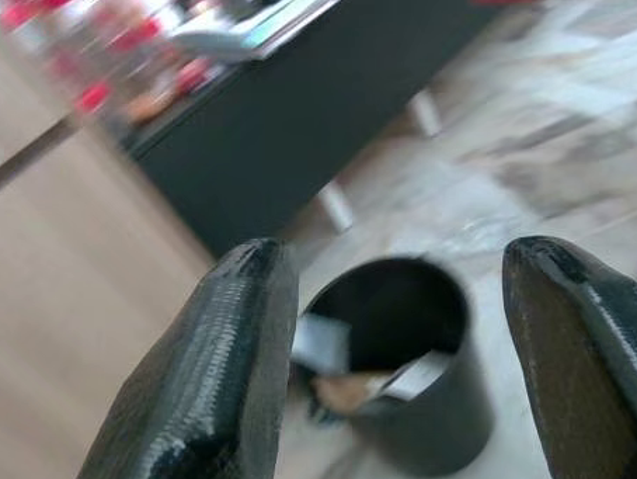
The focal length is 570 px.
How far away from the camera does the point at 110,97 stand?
961mm

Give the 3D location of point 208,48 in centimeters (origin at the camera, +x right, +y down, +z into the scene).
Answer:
(-21.2, -36.9, 110.3)

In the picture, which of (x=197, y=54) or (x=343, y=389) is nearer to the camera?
(x=343, y=389)

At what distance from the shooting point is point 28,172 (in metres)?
0.74

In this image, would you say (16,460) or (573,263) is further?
(16,460)

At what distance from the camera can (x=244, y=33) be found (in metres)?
1.00

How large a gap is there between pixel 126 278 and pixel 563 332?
84.4 cm

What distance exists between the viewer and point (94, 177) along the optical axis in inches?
31.44

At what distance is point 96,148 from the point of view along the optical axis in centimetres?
79.0

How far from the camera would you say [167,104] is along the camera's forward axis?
1031 millimetres

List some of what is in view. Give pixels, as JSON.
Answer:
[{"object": "bin", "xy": [431, 408]}]

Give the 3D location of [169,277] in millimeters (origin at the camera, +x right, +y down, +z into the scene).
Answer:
(-228, 57, 894)

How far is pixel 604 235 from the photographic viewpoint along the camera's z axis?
1.07m

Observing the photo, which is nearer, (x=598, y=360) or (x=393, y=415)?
(x=598, y=360)

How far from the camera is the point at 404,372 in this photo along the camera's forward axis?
0.98 m

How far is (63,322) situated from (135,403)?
0.84m

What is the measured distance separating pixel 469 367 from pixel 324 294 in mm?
253

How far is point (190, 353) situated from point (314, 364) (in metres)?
0.83
